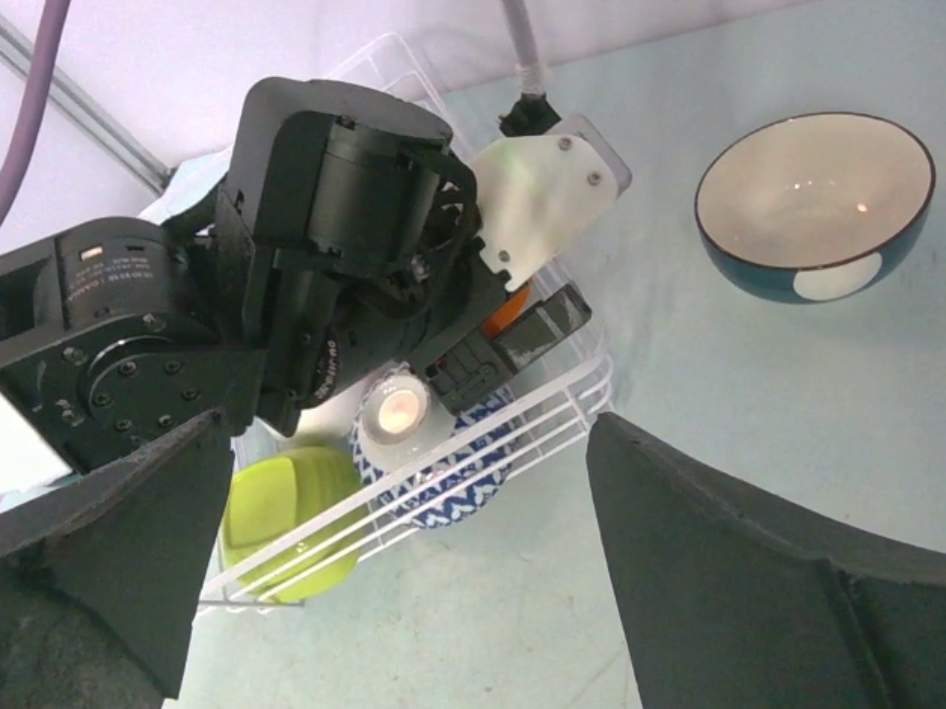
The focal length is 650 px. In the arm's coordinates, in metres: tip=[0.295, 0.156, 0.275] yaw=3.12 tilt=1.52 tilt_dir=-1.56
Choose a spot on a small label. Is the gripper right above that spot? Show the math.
Small label: at (92, 257)
Where the gripper would land: (660, 643)
Gap right in the image ≈ -0.108 m
Gap up in the image ≈ 0.080 m
Image right, in the arm's axes = (cos(yaw), sin(yaw)) = (cos(3.12), sin(3.12)) = (-1.000, 0.022)
Image up, in the arm's axes = (-sin(yaw), cos(yaw)) = (-0.022, -1.000)
Move = gap right × image right + gap up × image up = -0.108 × (-1.000, 0.022) + 0.080 × (-0.022, -1.000) = (0.106, -0.082) m
New position = tip + move = (0.295, 0.156) + (0.106, -0.082) = (0.401, 0.074) m
Length of the move = √(0.106² + (-0.082)²) = 0.134 m
Lined up (within 0.02 m)? 0.134 ≥ 0.02, so no
